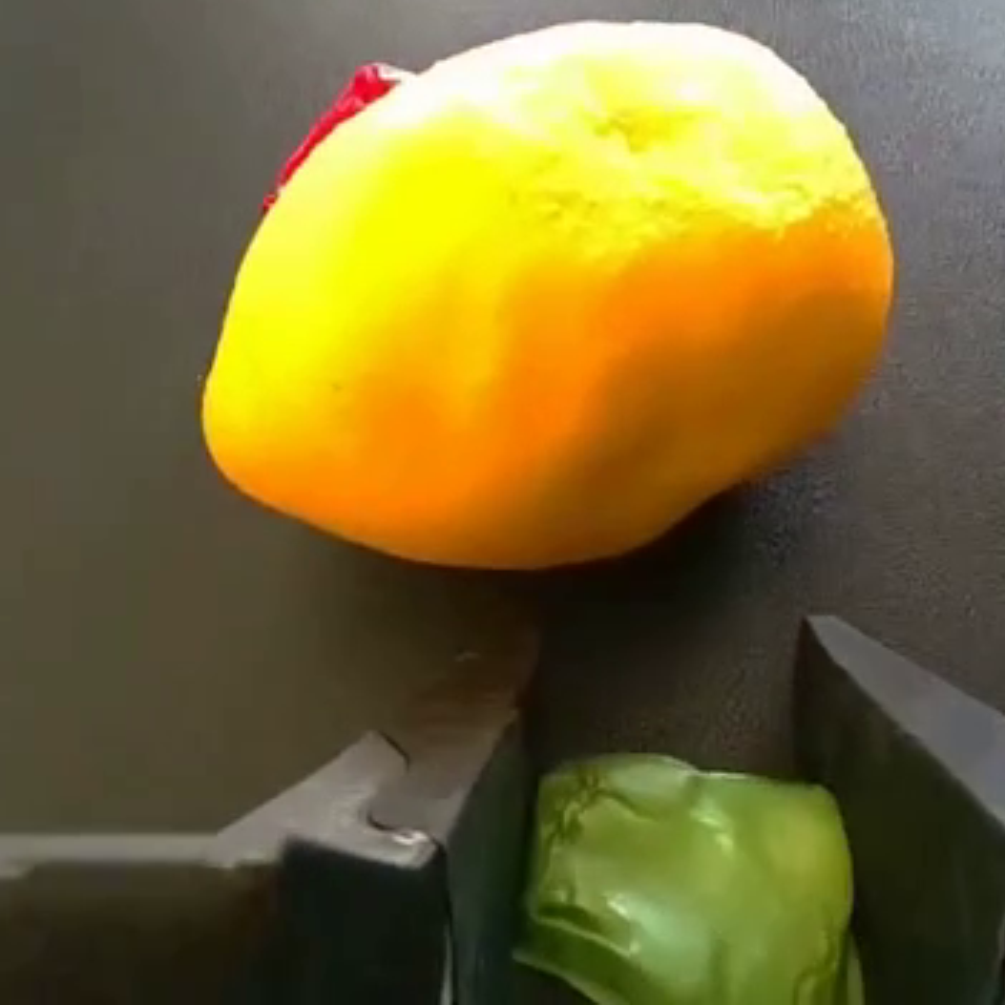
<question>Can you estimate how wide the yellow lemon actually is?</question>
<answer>About 5.2 centimetres.</answer>
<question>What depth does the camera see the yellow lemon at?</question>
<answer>About 8.3 centimetres.</answer>
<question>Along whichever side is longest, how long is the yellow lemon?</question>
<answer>About 7.3 centimetres.</answer>
